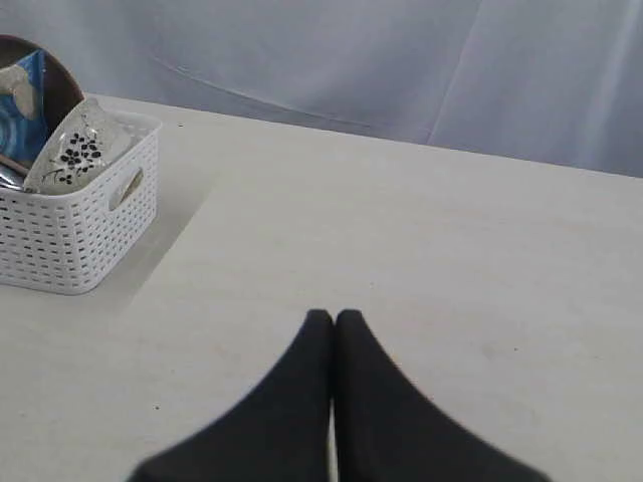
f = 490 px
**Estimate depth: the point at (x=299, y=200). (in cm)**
51.6 centimetres

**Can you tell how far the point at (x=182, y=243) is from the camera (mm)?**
435 millimetres

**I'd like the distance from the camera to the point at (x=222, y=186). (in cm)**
52.4 centimetres

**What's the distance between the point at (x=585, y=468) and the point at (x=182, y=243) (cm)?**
33.6 centimetres

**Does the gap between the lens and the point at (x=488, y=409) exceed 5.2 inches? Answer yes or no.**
Yes

